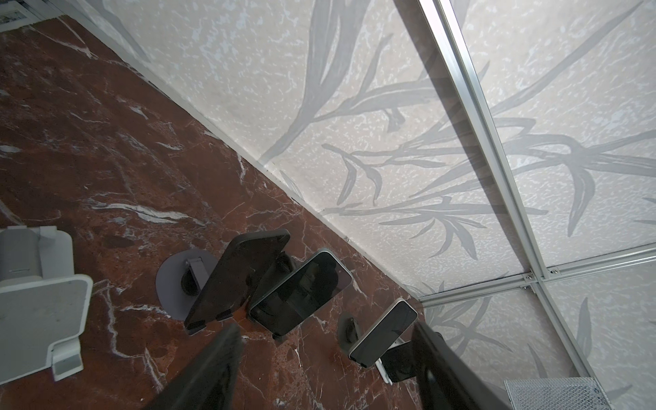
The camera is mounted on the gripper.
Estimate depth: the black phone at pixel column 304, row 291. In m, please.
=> It's about 0.326 metres away.
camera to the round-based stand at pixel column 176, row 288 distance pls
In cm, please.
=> I'd say 29.0 centimetres.
